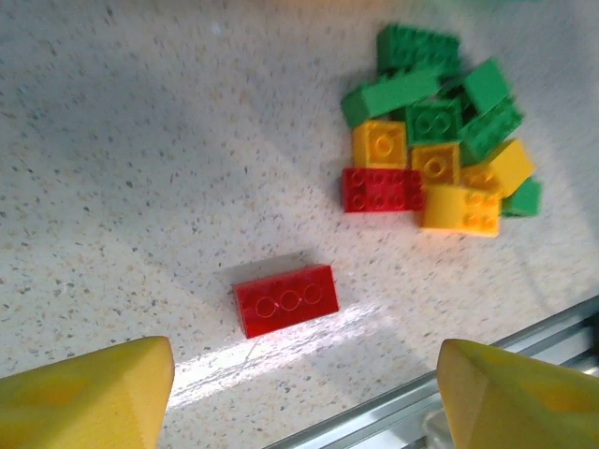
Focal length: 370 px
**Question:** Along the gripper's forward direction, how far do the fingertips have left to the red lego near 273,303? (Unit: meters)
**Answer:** approx. 0.113 m

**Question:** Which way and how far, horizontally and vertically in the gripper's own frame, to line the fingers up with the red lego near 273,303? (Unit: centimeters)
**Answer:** 1.9 cm to the left, 7.5 cm down

